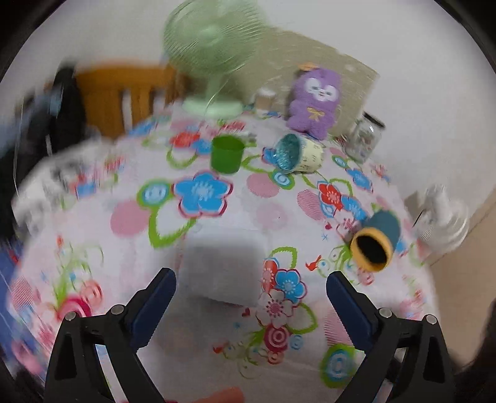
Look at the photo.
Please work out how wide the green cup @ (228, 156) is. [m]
approx. 0.047 m
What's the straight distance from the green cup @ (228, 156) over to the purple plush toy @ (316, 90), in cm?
approx. 35.3 cm
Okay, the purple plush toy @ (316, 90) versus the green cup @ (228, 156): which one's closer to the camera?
the green cup
